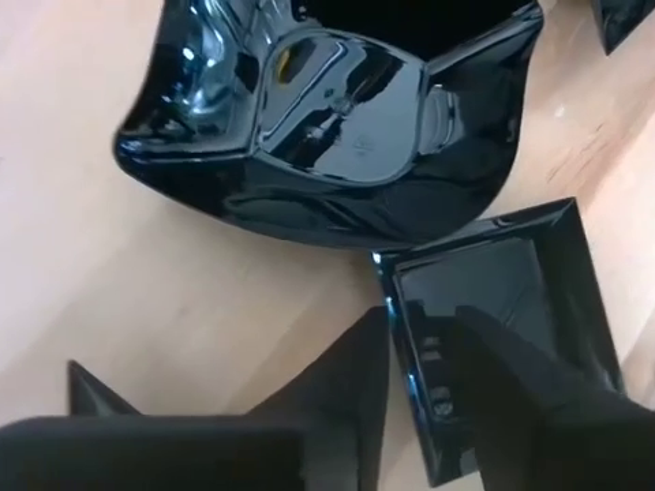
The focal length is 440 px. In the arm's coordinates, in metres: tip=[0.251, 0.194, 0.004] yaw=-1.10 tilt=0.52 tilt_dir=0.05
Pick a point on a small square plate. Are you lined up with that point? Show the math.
Small square plate: pixel (511, 300)
Going straight down, the gripper lands at: (425, 322)
Offset right in the image ≈ 0.024 m
Offset up in the image ≈ 0.005 m
Image right, in the arm's axes = (cos(yaw), sin(yaw)) = (cos(-1.10), sin(-1.10)) = (0.454, -0.891)
Image up, in the arm's axes = (-sin(yaw), cos(yaw)) = (0.891, 0.454)
Move = offset right · image right + offset up · image up = 0.024 · (0.454, -0.891) + 0.005 · (0.891, 0.454) = (0.015, -0.019) m
New position = tip + move = (0.251, 0.194) + (0.015, -0.019) = (0.266, 0.175) m
Distance to move = √(0.015² + (-0.019)²) = 0.024 m
Lined up (within 0.02 m)? 0.024 ≥ 0.02, so no
